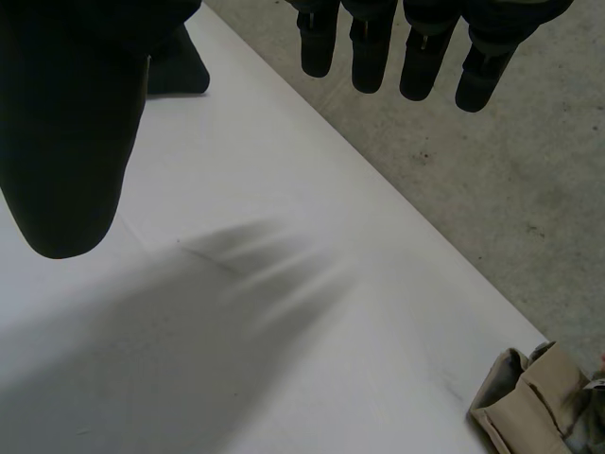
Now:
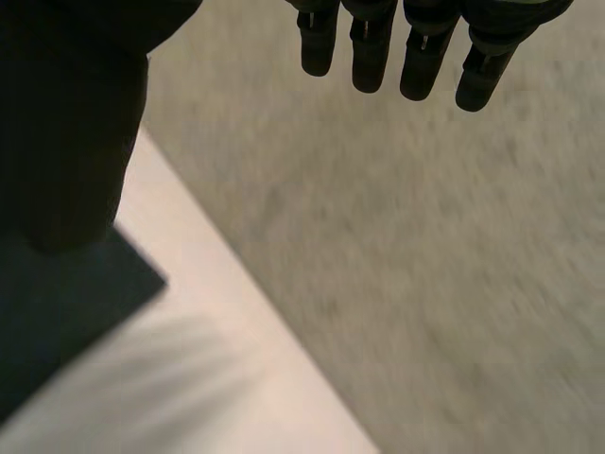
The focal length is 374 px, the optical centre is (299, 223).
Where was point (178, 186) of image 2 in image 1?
[277, 78]
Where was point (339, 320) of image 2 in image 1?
[431, 167]
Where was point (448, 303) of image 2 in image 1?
[530, 136]
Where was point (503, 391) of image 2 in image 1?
[582, 202]
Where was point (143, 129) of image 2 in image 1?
[235, 33]
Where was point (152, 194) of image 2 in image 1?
[265, 82]
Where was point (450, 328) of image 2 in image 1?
[532, 158]
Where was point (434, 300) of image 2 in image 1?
[516, 136]
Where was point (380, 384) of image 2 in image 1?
[471, 213]
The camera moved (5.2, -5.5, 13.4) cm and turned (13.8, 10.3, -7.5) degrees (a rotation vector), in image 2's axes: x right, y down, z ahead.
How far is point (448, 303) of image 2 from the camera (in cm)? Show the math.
Match in image 1: (530, 136)
Lens distortion: small
Without the rotation = (530, 136) rotated by (-13.8, -10.3, 7.5) degrees = (445, 254)
Parallax in y = 254 - 303 = -49 px
Pixels from centre = 254 - 223 = 31 px
Depth = (focal length × move down - pixels from centre × move ahead) / parallax = (374 × (-5.5) - 31 × 13.4) / (-49) = (-2057 - 415.4) / (-49) = -2472.4 / (-49) = 50.5 cm
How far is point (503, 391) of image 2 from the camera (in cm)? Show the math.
Match in image 1: (582, 202)
Lens distortion: small
Without the rotation = (582, 202) rotated by (-13.8, -10.3, 7.5) degrees = (488, 320)
Parallax in y = 320 - 391 = -71 px
Pixels from centre = 320 - 223 = 97 px
Depth = (focal length × move down - pixels from centre × move ahead) / parallax = (374 × (-5.5) - 97 × 13.4) / (-71) = (-2057 - 1299.8) / (-71) = -3356.8 / (-71) = 47.3 cm
